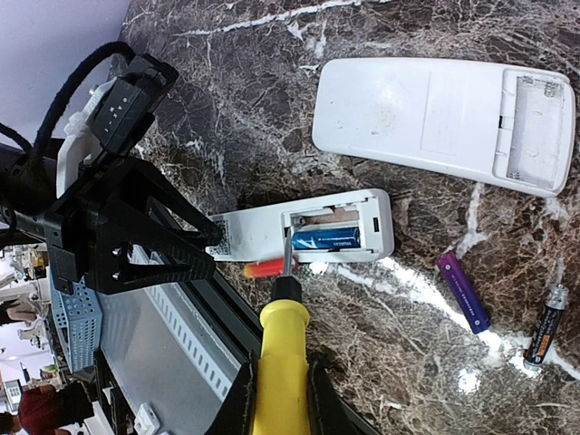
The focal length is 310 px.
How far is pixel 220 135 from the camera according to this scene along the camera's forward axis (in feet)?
0.82

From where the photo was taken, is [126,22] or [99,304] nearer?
[126,22]

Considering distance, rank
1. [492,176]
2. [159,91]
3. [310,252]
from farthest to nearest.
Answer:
[310,252] → [159,91] → [492,176]

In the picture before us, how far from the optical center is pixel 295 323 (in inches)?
4.14

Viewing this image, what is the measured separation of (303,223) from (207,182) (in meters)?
0.12

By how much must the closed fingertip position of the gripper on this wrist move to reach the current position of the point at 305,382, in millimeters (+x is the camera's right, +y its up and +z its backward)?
(7, 4, 11)

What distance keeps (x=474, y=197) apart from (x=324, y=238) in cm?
8.0

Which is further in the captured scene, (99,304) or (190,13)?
(99,304)

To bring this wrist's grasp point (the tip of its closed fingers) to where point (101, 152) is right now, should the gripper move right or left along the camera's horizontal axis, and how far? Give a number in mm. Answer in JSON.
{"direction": "left", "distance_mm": 111}

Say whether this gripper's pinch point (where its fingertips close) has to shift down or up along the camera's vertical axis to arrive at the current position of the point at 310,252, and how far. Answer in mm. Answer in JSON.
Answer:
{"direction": "up", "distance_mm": 33}

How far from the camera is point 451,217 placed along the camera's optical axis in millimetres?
136

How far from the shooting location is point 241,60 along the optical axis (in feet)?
0.76

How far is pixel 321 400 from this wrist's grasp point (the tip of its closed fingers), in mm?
26

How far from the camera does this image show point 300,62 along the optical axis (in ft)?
0.63

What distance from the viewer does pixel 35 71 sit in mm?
408

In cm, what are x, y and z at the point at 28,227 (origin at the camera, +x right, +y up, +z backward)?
(-16.8, -0.6, -15.9)

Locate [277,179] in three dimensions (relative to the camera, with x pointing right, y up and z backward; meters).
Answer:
(-0.002, 0.026, -0.211)

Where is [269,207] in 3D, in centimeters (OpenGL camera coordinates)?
(-0.7, 0.6, -18.8)

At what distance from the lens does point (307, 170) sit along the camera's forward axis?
0.19 meters

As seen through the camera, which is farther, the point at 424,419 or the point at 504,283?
the point at 424,419

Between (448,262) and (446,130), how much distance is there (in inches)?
2.37

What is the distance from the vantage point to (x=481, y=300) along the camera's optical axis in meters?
0.13

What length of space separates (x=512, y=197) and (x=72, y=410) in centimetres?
283.4

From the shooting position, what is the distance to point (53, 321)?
96.01 inches

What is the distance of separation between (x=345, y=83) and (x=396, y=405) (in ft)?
0.62

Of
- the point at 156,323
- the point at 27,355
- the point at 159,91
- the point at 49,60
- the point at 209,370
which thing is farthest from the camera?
the point at 27,355

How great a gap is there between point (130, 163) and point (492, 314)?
233 mm
